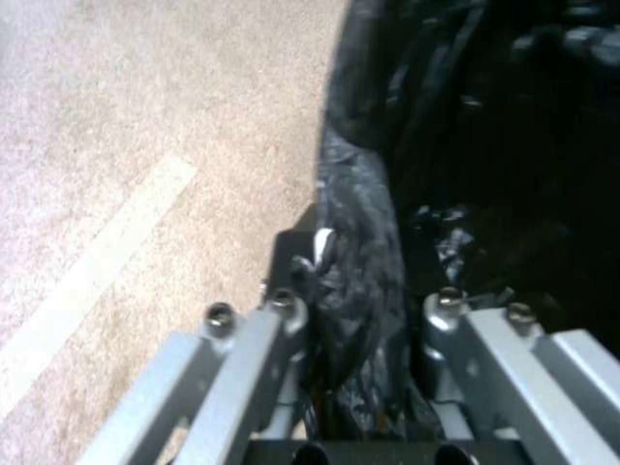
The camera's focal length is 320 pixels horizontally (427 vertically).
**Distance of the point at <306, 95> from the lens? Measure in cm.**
41.1 centimetres

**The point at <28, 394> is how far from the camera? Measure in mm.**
295 millimetres

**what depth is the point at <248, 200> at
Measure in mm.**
362 millimetres

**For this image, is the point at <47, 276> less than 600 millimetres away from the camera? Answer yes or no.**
yes

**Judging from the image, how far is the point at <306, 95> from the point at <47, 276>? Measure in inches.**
13.0 inches

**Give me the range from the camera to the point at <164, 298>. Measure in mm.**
326 millimetres

